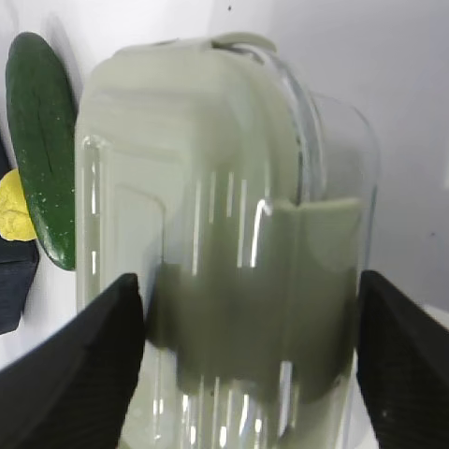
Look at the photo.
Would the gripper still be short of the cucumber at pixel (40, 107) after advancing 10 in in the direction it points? No.
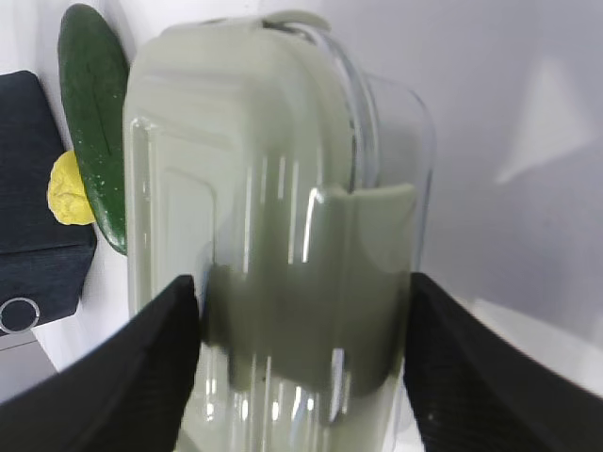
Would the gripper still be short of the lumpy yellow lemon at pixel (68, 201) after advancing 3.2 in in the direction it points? Yes.
